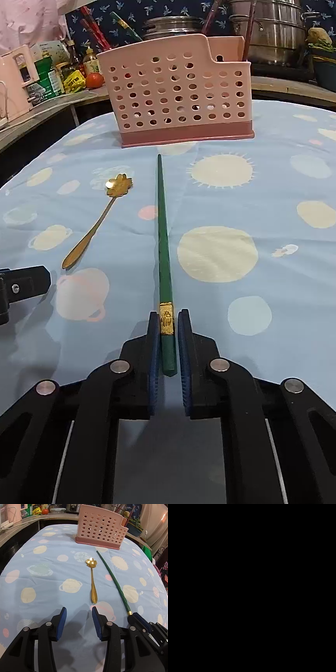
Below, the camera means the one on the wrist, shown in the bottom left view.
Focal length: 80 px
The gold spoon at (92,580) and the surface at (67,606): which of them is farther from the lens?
the gold spoon at (92,580)
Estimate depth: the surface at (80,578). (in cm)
roughly 17.0 cm
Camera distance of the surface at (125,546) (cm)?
roughly 33.0 cm
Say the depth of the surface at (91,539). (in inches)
roughly 9.6 in
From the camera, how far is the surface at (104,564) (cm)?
roughly 21.0 cm
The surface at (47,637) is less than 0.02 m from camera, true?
no
